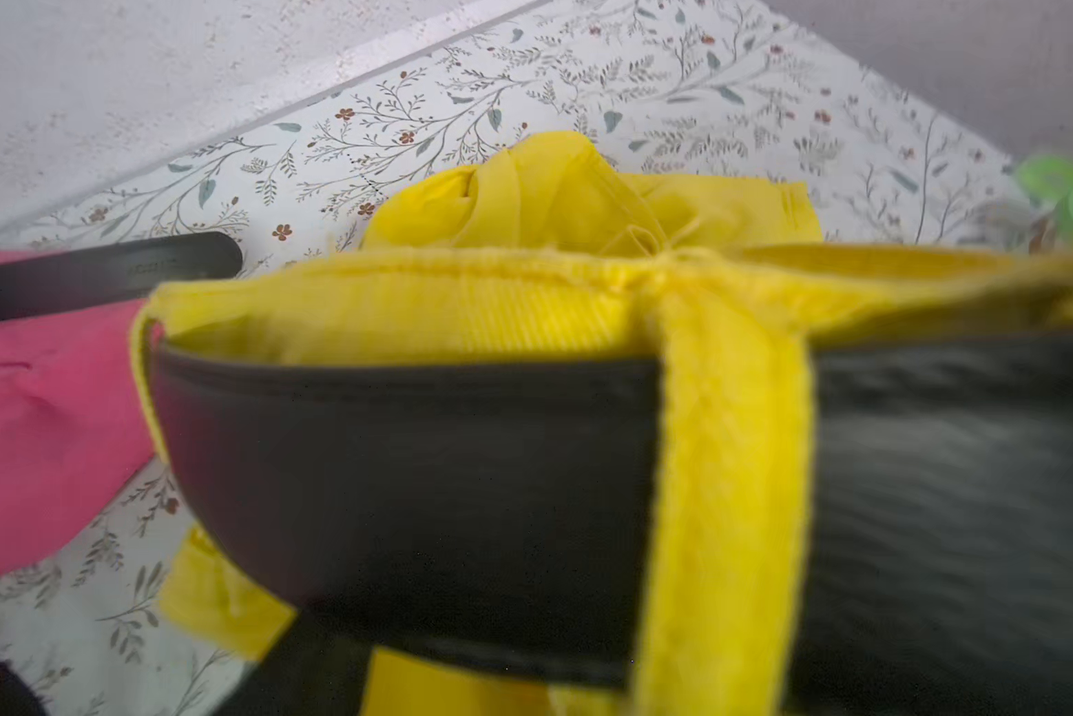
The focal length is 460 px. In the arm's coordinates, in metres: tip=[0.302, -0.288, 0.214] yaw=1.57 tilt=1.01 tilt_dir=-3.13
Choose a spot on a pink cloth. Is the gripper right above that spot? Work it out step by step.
Pink cloth: at (14, 424)
Spot straight below the gripper: (523, 584)
Gap right in the image ≈ -0.286 m
Gap up in the image ≈ 0.074 m
Image right, in the arm's axes = (cos(yaw), sin(yaw)) = (cos(1.57), sin(1.57)) = (0.001, 1.000)
Image up, in the arm's axes = (-sin(yaw), cos(yaw)) = (-1.000, 0.001)
Move = gap right * image right + gap up * image up = -0.286 * (0.001, 1.000) + 0.074 * (-1.000, 0.001) = (-0.074, -0.286) m
New position = tip + move = (0.302, -0.288) + (-0.074, -0.286) = (0.228, -0.574) m
Distance to move = sqrt((-0.074)^2 + (-0.286)^2) = 0.295 m
Lined up (within 0.02 m)? 0.295 >= 0.02, so no
